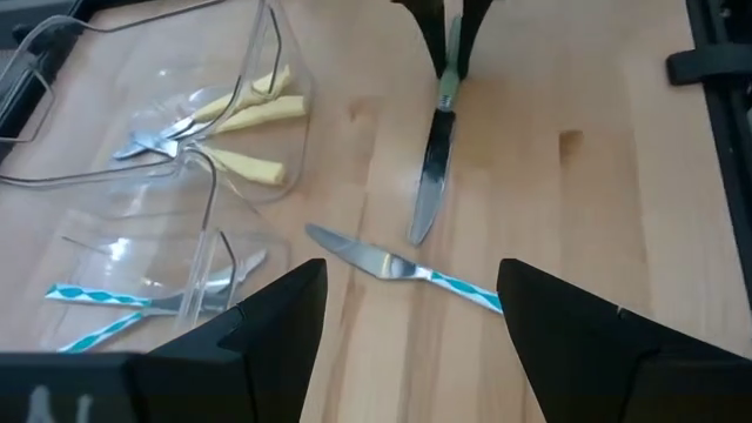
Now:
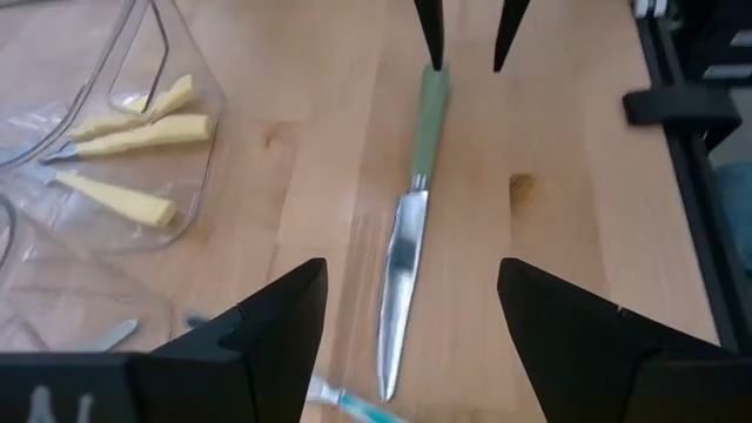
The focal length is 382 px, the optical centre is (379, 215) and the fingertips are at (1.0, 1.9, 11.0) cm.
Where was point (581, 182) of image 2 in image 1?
[622, 138]
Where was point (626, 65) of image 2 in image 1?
[672, 29]
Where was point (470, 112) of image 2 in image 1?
[522, 80]
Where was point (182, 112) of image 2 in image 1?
[285, 93]
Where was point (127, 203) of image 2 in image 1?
[250, 167]
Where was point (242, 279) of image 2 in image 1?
[339, 222]
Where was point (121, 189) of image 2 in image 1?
[246, 156]
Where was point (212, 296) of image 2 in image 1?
[318, 235]
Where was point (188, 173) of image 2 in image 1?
[293, 141]
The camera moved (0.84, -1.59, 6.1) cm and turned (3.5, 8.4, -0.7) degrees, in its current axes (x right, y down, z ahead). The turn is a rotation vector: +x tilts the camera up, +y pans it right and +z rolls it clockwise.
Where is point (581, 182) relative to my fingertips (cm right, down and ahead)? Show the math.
Match in image 1: (622, 138)
Lens distortion: small
With the camera's turn undone = (622, 138) rotated by (-3.5, -8.4, 0.7) degrees = (548, 169)
Disparity in x = 548 - 581 = -33 px
Pixels from centre = 548 - 379 = 169 px
Depth = (focal length * move right - pixels from centre * move ahead) / disparity = (382 * 0.84 - 169 * 6.1) / (-33) = (320.88 - 1030.9) / (-33) = -710.02 / (-33) = 21.5 cm
Right of the camera = (x - centre x) * depth / focal length = (581 - 379) * 21.5 / 382 = 11.4 cm
Down from the camera = (y - centre y) * depth / focal length = (182 - 215) * 21.5 / 382 = -1.9 cm
Offset = (right, down, depth) - fingertips = (11.4, -1.9, 21.5) - (1.0, 1.9, 11.0) = (10.4, -3.8, 10.5) cm
Is that point where the fingertips would close? no
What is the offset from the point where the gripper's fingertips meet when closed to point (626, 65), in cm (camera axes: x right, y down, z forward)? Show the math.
Match in image 1: (672, 29)
Lens distortion: small
With the camera's turn undone = (672, 29) rotated by (-3.5, -8.4, 0.7) degrees = (587, 75)
Disparity in x = 587 - 626 = -39 px
Pixels from centre = 587 - 379 = 208 px
Depth = (focal length * move right - pixels from centre * move ahead) / disparity = (382 * 0.84 - 208 * 6.1) / (-39) = (320.88 - 1268.8) / (-39) = -947.92 / (-39) = 24.3 cm
Right of the camera: about 16.0 cm
Down from the camera: about -9.7 cm
Offset = (right, down, depth) - fingertips = (16.0, -9.7, 24.3) - (1.0, 1.9, 11.0) = (15.0, -11.6, 13.3) cm
Is that point where the fingertips would close? no
